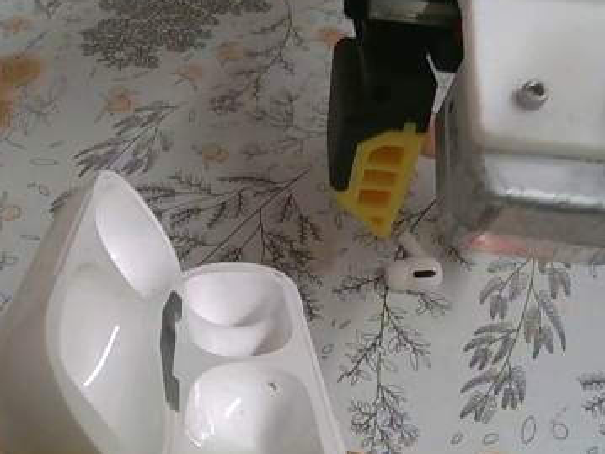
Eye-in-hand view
Q1. How far away from the viewer does the spot at pixel [118, 210] sit?
A) 6.1 centimeters
B) 9.5 centimeters
A1. B) 9.5 centimeters

Q2. Given 20 centimeters, is the charging case near [230, 417] nearer the camera than that?
A) No
B) Yes
A2. B) Yes

Q3. Okay, the spot at pixel [430, 329] versus the spot at pixel [309, 110]: which one's closer to the camera?
A) the spot at pixel [430, 329]
B) the spot at pixel [309, 110]
A3. A) the spot at pixel [430, 329]

